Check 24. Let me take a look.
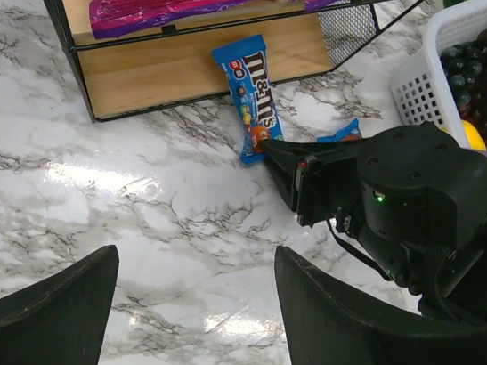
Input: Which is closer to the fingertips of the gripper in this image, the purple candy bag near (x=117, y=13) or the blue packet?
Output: the purple candy bag
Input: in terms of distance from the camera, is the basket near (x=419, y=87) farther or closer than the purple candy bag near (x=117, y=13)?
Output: farther
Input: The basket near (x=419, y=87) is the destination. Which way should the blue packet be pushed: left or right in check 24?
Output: right
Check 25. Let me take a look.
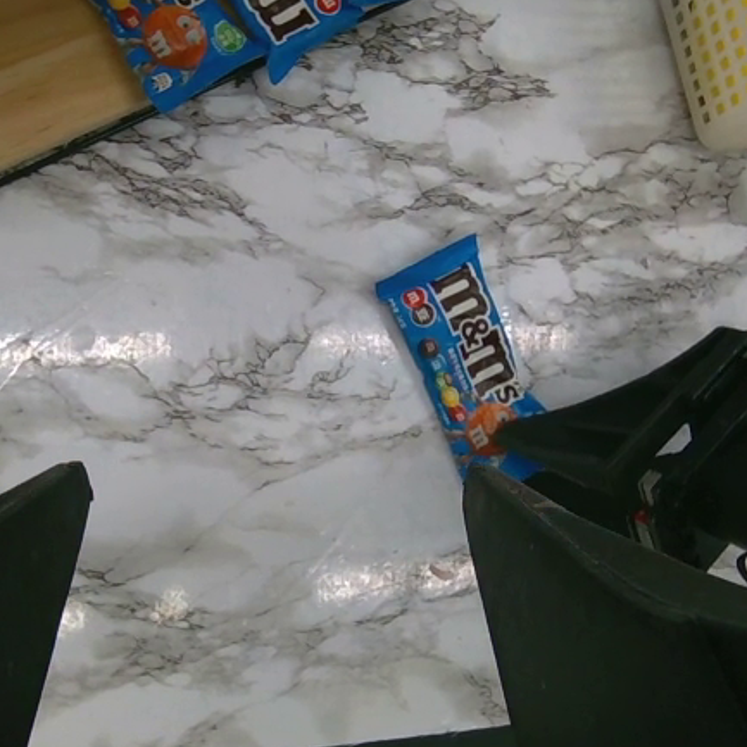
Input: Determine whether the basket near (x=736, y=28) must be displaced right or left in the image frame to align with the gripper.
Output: left
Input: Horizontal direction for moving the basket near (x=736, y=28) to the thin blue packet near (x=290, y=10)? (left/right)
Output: left
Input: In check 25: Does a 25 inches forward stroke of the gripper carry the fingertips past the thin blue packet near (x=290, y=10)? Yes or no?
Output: yes
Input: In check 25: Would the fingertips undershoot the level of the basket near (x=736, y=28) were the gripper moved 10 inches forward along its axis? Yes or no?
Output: yes
